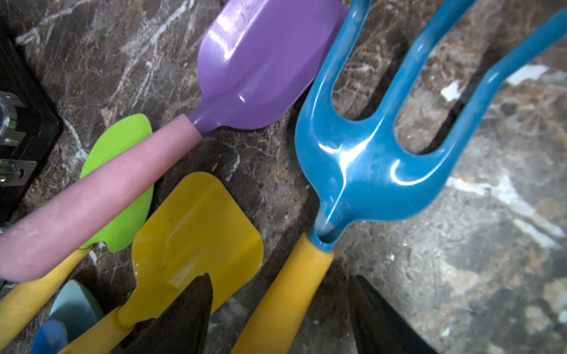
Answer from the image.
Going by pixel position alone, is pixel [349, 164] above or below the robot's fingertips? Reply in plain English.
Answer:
Pixel [349, 164] appears above the robot's fingertips in the photo.
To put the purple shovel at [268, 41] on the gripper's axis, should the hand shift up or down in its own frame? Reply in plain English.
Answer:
Move the gripper up.
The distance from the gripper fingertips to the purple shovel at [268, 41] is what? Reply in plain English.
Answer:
12.0 centimetres from the fingertips.
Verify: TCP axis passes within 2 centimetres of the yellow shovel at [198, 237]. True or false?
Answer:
false
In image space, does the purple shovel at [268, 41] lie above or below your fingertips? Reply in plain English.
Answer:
In the photo, the purple shovel at [268, 41] is above the fingertips.
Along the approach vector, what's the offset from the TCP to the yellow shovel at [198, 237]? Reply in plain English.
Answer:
Roughly 3.4 centimetres ahead of the tips.
